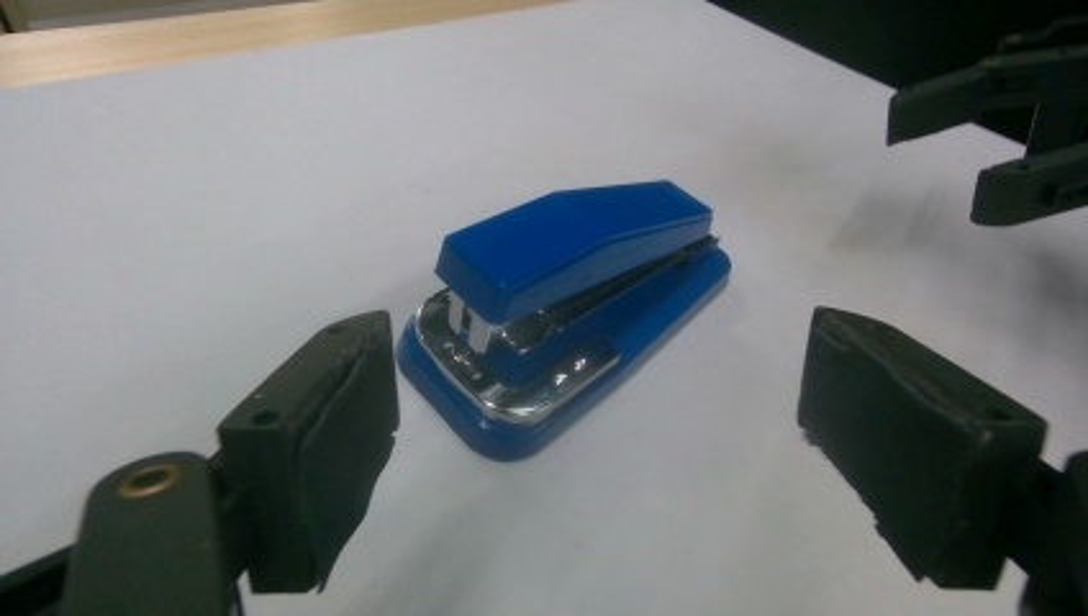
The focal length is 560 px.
the blue top cover physical width:
0.03 m
the blue top cover seen at <568, 239> to the blue stapler seen at <578, 275> dist:
0.01 m
the blue top cover camera range:
0.15 m
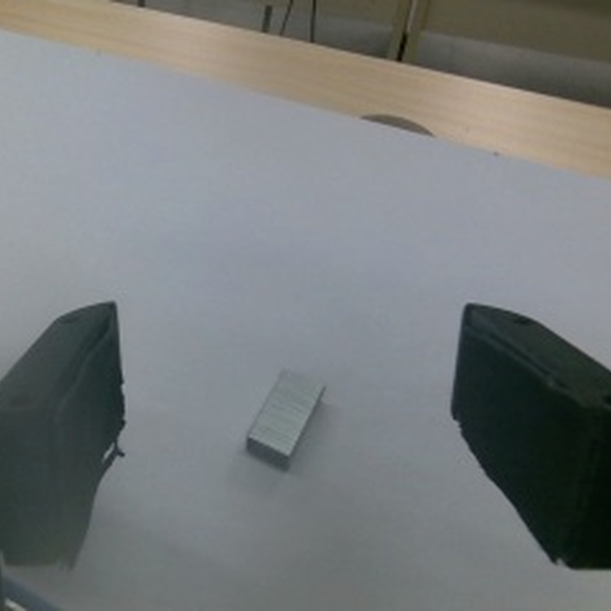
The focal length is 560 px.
the small grey block camera range:
0.15 m
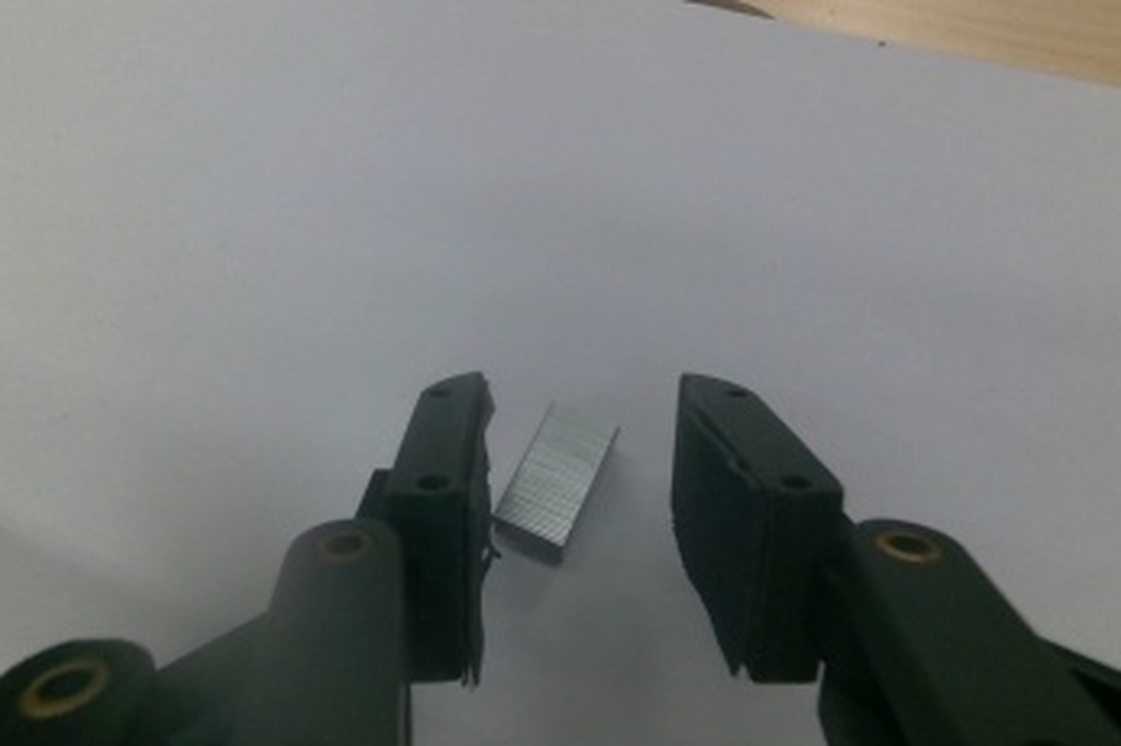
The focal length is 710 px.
the small silver staple strip seen at <573, 440> camera range:
0.12 m
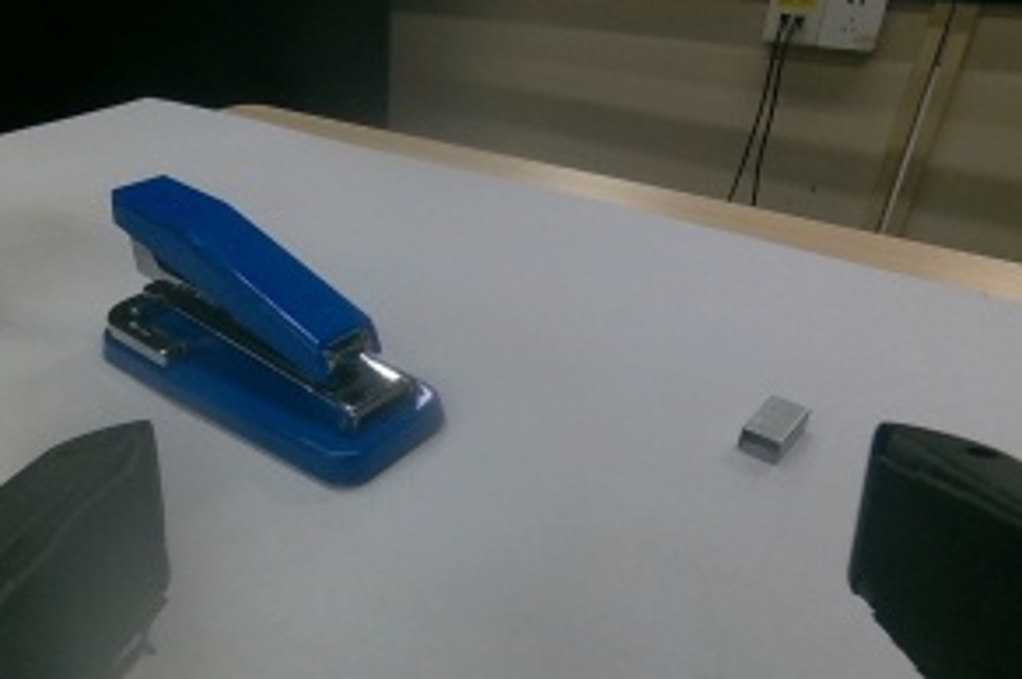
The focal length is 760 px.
the blue stapler camera range:
0.25 m
